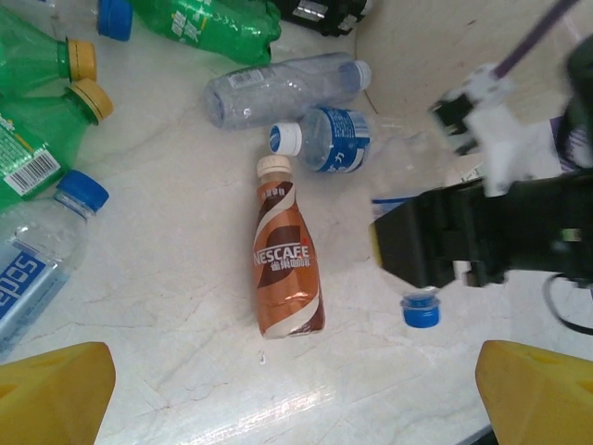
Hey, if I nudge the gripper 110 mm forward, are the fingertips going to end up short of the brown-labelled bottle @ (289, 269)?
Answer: Yes.
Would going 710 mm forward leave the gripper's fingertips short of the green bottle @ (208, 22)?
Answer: No.
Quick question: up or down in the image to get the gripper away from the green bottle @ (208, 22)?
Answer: Down.
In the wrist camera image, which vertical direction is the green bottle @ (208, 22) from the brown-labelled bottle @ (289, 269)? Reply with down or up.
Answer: Up.
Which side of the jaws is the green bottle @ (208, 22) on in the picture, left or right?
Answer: Left.
